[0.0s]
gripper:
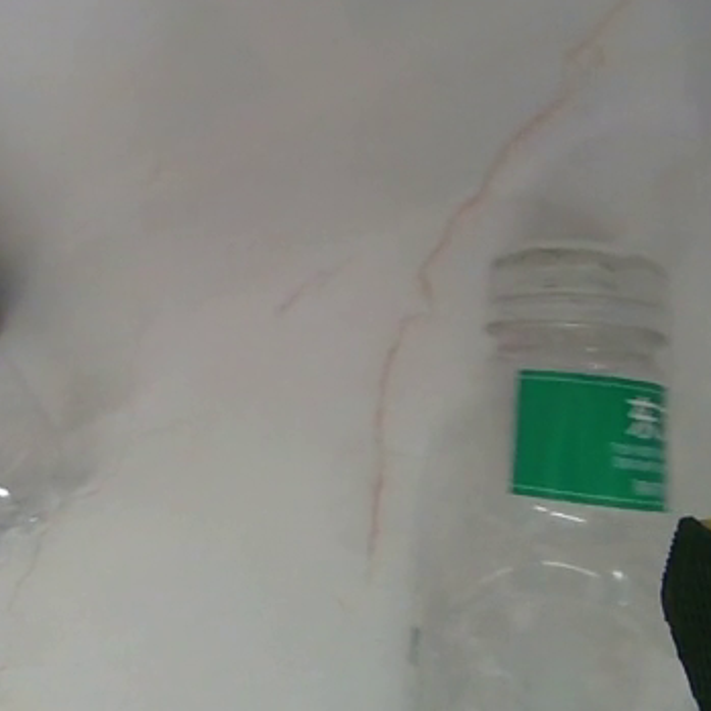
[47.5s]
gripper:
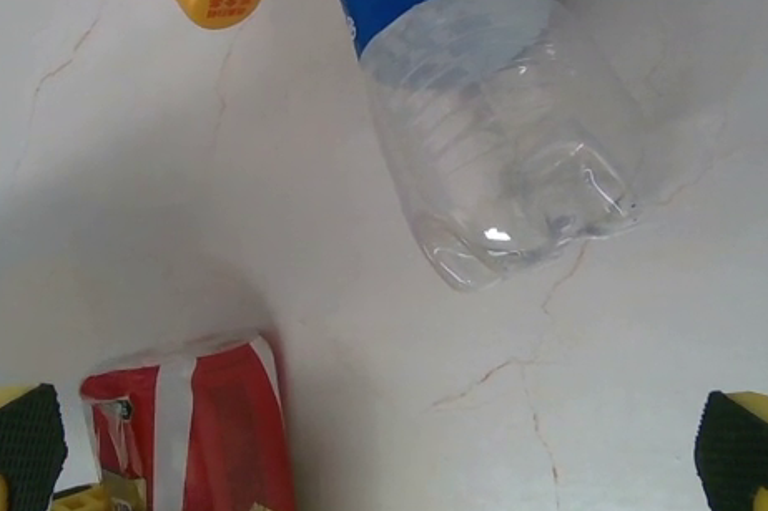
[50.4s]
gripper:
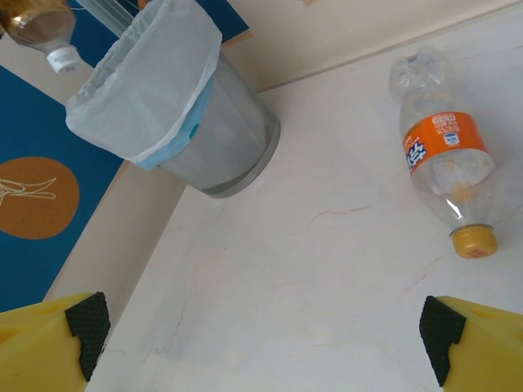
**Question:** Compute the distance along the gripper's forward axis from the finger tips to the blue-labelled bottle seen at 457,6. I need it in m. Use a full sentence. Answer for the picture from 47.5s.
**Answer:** The approach depth from the fingertips to the blue-labelled bottle seen at 457,6 is about 0.081 m.

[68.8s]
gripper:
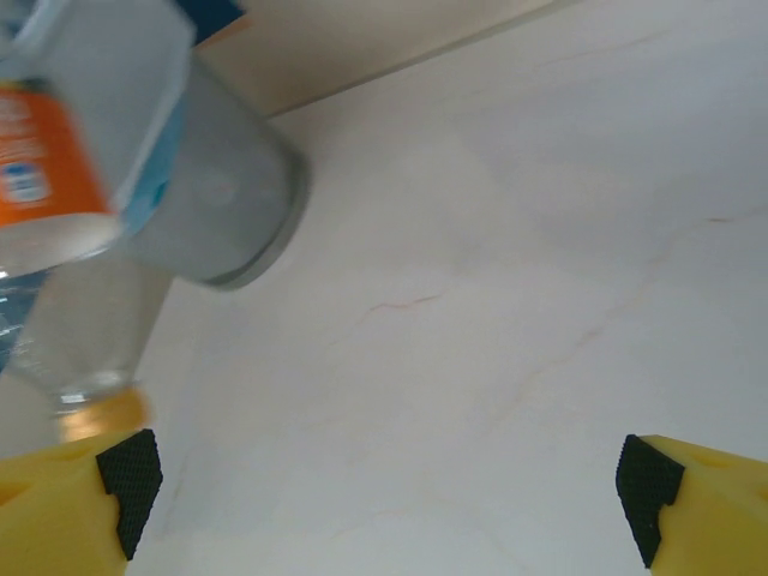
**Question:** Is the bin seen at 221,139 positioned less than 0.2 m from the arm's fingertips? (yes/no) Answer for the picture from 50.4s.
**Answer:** no

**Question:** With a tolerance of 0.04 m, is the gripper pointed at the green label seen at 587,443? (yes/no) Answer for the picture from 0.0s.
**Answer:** no

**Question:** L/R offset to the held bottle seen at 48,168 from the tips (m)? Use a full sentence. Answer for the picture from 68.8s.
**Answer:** The left/right gap between the gripper fingers and the held bottle seen at 48,168 measures 0.127 m to the left.

